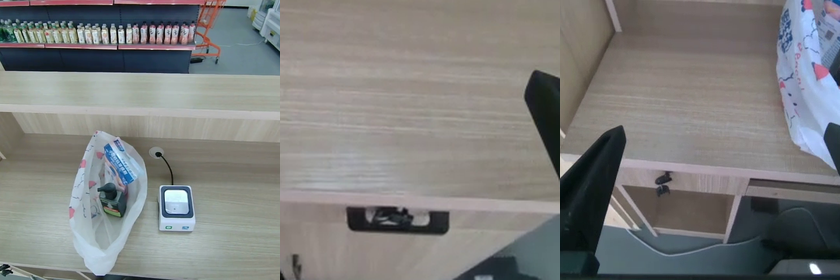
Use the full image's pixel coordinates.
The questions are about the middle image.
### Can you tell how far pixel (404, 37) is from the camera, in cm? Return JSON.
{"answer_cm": 44.7}

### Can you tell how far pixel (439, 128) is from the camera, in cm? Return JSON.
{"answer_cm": 40.9}

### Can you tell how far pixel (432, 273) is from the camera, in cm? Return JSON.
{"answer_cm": 78.6}

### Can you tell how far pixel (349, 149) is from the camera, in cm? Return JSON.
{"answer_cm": 38.0}

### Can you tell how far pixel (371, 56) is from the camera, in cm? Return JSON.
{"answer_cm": 42.8}

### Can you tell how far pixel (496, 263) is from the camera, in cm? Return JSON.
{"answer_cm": 108.9}

